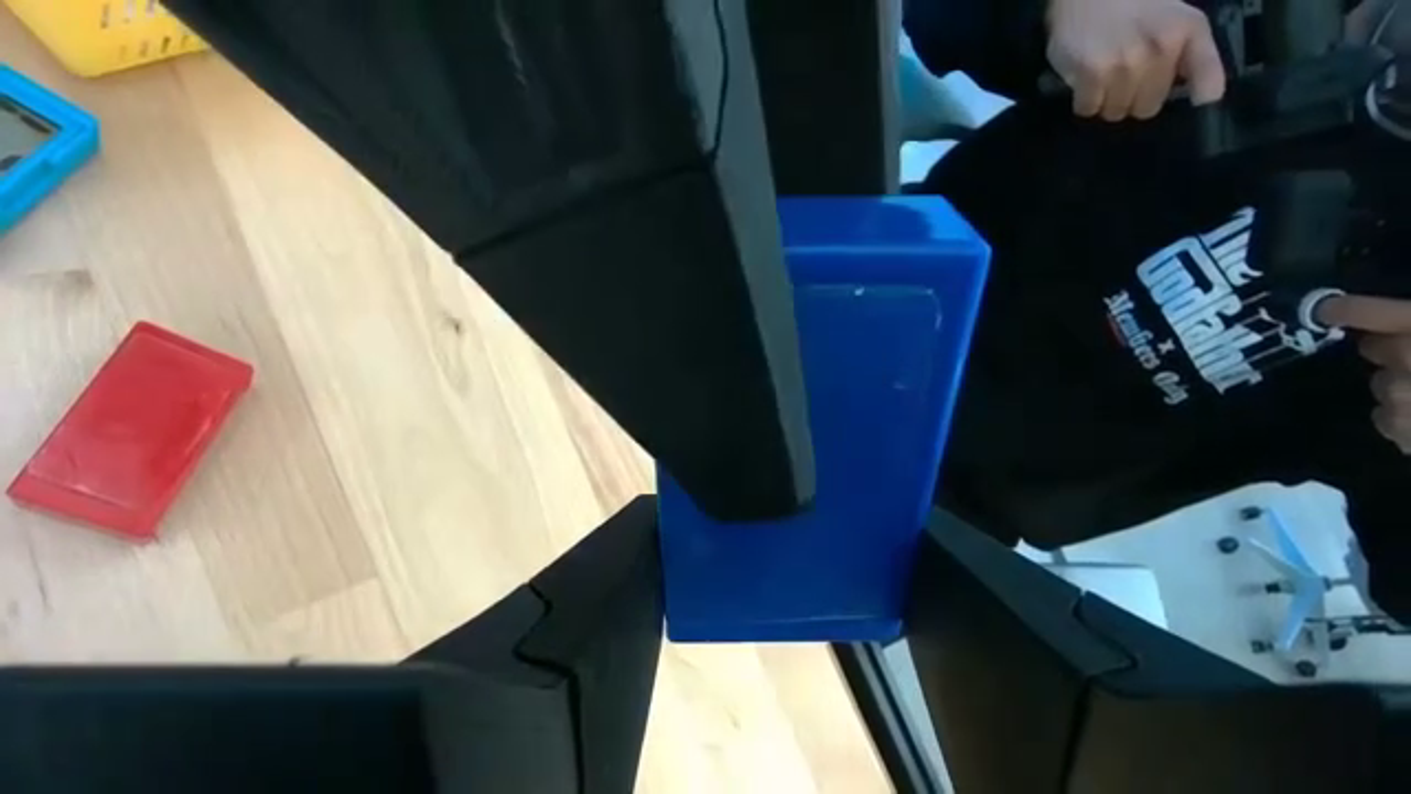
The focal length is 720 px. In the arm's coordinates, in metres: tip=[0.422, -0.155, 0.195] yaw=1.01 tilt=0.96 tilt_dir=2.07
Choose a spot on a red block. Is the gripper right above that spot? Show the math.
Red block: pixel (133, 431)
Going straight down, the gripper lands at: (778, 529)
Offset right in the image: about -0.101 m
Offset up in the image: about 0.054 m
Image right, in the arm's axes = (cos(yaw), sin(yaw)) = (cos(1.01), sin(1.01)) = (0.532, 0.847)
Image up, in the arm's axes = (-sin(yaw), cos(yaw)) = (-0.847, 0.532)
Move = offset right * image right + offset up * image up = -0.101 * (0.532, 0.847) + 0.054 * (-0.847, 0.532) = (-0.099, -0.057) m
Target = tip + move = (0.422, -0.155) + (-0.099, -0.057) = (0.323, -0.212) m
Distance to move = sqrt((-0.099)^2 + (-0.057)^2) = 0.114 m
Lined up (within 0.02 m)? 0.114 >= 0.02, so no
